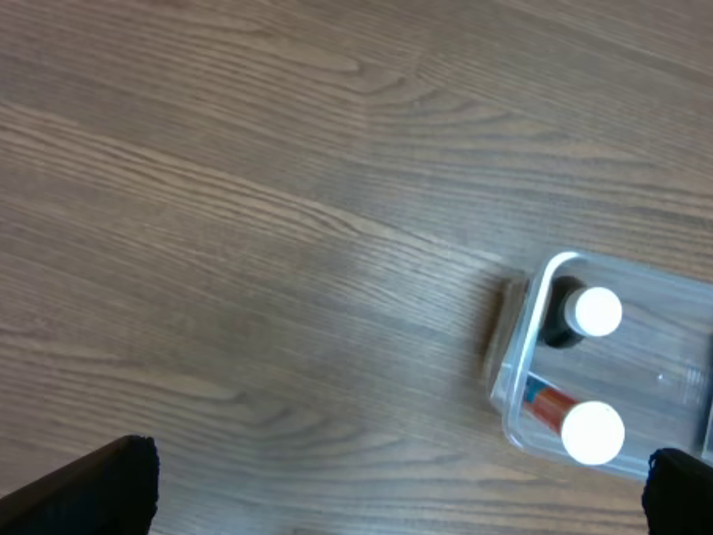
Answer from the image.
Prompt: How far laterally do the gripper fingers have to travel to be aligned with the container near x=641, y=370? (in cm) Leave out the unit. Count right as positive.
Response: 20.1

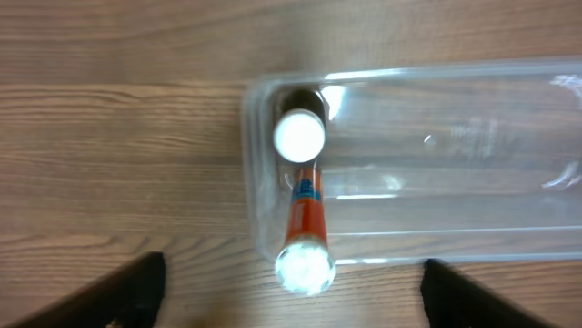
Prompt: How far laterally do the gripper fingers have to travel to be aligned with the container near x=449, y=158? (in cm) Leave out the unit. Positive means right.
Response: 15.2

